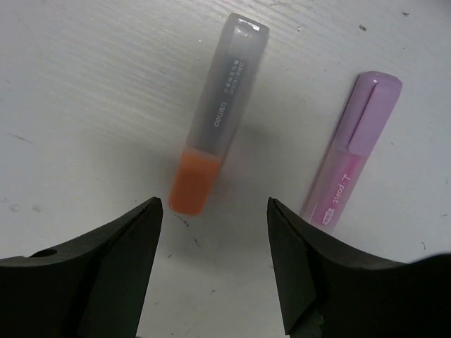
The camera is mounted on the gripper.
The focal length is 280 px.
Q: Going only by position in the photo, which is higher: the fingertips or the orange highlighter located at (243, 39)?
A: the orange highlighter located at (243, 39)
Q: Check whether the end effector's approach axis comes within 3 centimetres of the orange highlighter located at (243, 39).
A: no
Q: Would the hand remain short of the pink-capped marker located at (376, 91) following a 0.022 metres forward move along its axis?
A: yes
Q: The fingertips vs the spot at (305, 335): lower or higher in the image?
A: higher
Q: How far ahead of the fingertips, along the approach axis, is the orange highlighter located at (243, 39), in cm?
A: 6.4 centimetres
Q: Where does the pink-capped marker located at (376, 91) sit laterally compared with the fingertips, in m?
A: 0.086 metres right
